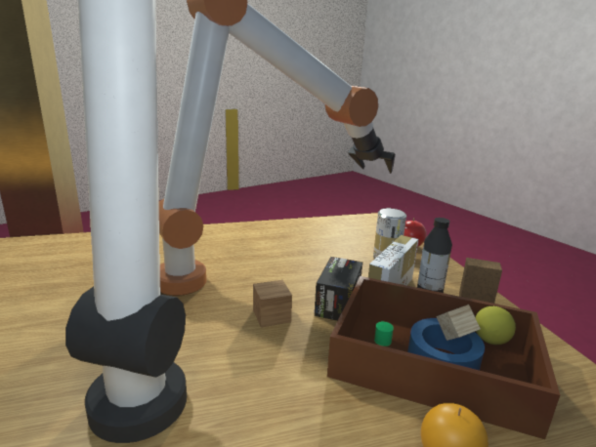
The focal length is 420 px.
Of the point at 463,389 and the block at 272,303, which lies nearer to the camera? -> The point at 463,389.
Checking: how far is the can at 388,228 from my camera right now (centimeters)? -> ~97.3 cm.
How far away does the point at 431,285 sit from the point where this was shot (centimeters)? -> ~87.1 cm.
